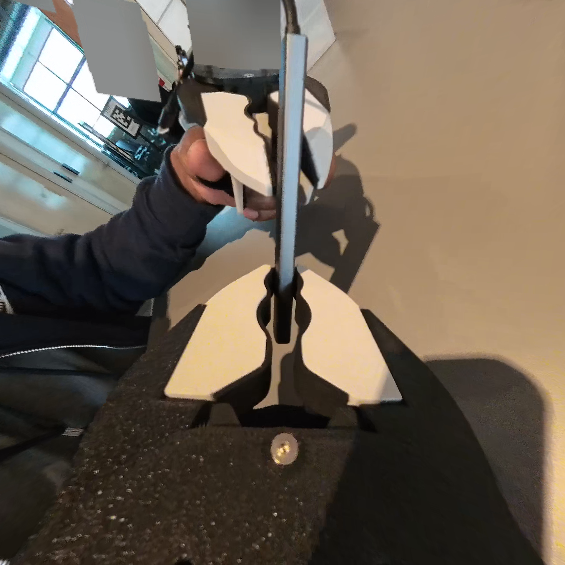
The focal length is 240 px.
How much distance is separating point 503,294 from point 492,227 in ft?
0.133

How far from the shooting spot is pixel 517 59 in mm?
166

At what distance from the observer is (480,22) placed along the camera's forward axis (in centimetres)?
20.3

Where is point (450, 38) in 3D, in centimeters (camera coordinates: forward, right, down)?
(21.9, 15.5, -22.5)

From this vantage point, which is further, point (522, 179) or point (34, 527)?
point (34, 527)

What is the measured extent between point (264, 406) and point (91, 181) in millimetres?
3913

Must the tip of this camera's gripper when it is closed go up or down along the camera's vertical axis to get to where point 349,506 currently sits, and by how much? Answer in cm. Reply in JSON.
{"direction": "down", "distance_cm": 4.8}

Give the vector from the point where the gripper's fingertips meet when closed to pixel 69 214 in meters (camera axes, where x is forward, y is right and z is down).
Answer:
(2.236, -2.144, -0.670)

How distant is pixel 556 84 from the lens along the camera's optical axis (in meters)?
0.143

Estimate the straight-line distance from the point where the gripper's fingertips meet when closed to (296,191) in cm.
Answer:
5.7

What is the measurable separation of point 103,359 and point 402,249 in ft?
1.177

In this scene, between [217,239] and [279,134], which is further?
[217,239]

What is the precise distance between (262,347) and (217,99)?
15.1cm

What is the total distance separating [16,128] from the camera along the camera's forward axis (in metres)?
2.508

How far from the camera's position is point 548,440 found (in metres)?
0.089

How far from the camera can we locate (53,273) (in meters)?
0.318

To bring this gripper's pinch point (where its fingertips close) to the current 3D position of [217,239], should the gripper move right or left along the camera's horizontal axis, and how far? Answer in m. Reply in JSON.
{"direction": "left", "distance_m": 0.097}

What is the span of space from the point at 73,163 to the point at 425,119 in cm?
402.5

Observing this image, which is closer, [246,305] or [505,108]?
[246,305]

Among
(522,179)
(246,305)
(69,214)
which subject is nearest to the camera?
(246,305)

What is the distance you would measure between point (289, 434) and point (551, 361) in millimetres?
118

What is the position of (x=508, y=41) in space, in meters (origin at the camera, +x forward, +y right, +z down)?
(0.177, 0.169, -0.179)

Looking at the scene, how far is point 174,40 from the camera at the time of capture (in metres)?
4.635

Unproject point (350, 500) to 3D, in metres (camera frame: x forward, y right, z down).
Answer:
(0.043, 0.012, 0.040)

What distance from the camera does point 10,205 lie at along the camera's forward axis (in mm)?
1981

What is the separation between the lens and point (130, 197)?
11.330 feet

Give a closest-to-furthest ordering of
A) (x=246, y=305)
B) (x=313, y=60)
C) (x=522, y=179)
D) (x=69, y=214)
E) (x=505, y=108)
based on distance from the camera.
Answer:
(x=246, y=305) → (x=522, y=179) → (x=505, y=108) → (x=313, y=60) → (x=69, y=214)
